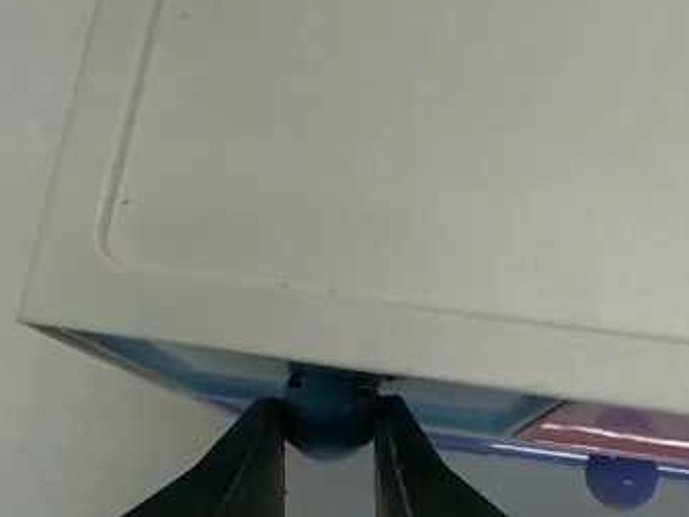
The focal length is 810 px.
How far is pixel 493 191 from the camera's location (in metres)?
0.114

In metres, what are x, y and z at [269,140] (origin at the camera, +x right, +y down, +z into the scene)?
(-0.011, -0.017, 0.119)

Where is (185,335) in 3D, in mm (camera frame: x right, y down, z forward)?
(-22, 11, 111)

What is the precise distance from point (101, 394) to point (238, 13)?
0.181 metres

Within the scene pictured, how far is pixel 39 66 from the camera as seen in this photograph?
31.3cm

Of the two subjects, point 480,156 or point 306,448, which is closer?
point 480,156

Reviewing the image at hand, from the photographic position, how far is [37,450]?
26.8 cm

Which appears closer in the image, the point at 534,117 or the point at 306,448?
the point at 534,117

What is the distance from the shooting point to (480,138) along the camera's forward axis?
0.381 feet

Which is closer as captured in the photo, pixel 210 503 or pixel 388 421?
pixel 210 503

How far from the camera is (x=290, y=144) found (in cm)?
11.8

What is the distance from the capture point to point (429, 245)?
11.2 cm

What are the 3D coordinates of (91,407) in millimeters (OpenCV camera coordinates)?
(-85, 50, 271)

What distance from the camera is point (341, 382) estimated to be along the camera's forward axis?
13.7cm

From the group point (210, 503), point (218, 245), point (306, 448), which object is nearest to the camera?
point (210, 503)

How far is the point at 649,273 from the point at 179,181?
0.220ft

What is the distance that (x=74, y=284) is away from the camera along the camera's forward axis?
0.115m

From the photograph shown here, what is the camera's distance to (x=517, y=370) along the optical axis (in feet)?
0.349

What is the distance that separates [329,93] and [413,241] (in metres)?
0.026

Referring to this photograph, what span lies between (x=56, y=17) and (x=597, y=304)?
10.78 inches

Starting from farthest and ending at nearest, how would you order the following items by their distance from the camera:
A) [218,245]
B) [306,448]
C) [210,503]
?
[306,448]
[218,245]
[210,503]

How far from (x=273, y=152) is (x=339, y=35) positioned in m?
0.021
